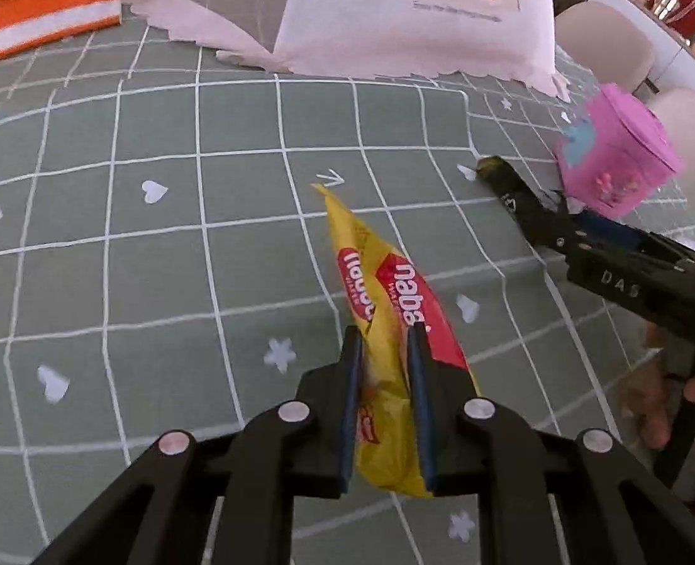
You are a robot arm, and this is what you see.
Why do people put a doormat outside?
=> It lets people wipe dirt and water off their shoes before coming in.
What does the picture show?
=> Black gripper jaws are on either side of a yellow and red wrapper lying on a grey-green checked tablecloth.
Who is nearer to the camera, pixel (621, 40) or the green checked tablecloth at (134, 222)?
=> green checked tablecloth at (134, 222)
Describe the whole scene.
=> A table is covered with a grey-green cloth that has white grid lines, hearts and flower shapes. A black gripper is at a yellow and red wrapper in the middle, and another black gripper-like device marked DAS reaches in from the right near a pink container. Something pale pink lies at the top, with an orange and white striped item in the top left corner.
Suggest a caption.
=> A gripper closes in on a yellow and red wrapper on a checked tablecloth.
